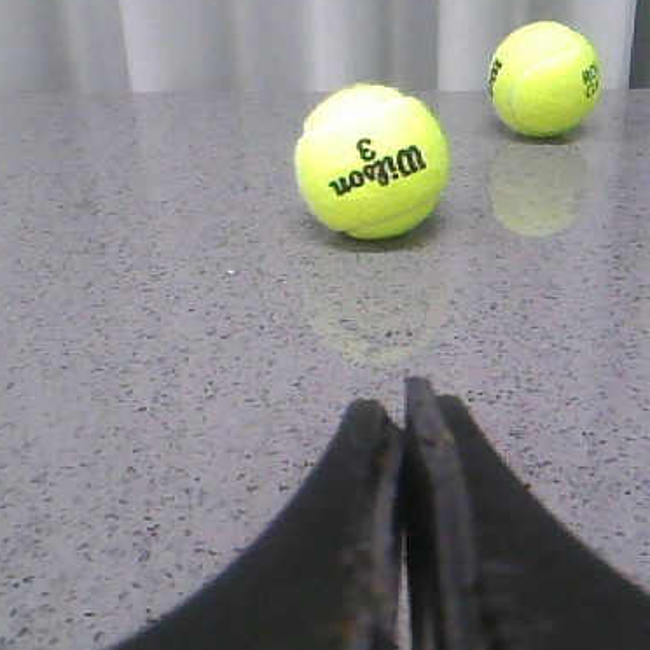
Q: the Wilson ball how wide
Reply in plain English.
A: To grasp the Wilson ball, the gripper must open about 2.7 inches.
